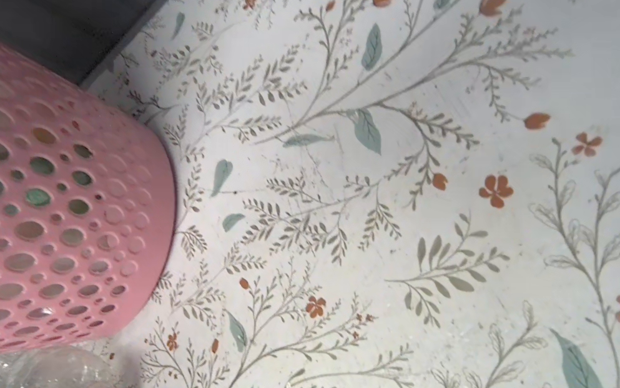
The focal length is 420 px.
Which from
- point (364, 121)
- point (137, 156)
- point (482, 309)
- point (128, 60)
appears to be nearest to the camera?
point (482, 309)

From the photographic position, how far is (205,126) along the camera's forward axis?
36.7 centimetres

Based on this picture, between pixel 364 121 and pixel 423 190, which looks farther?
pixel 364 121

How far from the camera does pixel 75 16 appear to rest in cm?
47.1

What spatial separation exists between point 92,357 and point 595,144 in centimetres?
39.0

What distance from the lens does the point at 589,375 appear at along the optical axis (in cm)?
18.8

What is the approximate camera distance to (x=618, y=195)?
0.198 metres

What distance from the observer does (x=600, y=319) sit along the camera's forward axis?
0.191 meters

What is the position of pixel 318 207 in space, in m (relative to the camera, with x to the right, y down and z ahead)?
(0.005, 0.009, 0.287)

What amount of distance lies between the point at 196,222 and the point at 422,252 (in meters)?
0.191

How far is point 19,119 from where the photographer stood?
0.257 metres

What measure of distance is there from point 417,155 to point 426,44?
0.068 metres

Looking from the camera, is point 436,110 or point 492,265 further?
point 436,110

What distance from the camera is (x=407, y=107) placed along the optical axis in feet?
0.879

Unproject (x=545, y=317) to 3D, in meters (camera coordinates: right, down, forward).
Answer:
(0.115, 0.057, 0.202)

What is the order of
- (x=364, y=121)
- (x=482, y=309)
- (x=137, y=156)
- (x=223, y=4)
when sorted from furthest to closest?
(x=223, y=4) > (x=137, y=156) > (x=364, y=121) > (x=482, y=309)

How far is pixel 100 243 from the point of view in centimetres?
29.6

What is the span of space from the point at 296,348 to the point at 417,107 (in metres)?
0.164

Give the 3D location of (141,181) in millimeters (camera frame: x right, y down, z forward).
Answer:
(-133, -8, 332)

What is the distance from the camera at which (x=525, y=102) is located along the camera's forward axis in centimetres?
23.1

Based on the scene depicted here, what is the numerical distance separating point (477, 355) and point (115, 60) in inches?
17.59

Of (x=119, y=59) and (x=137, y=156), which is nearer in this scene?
(x=137, y=156)
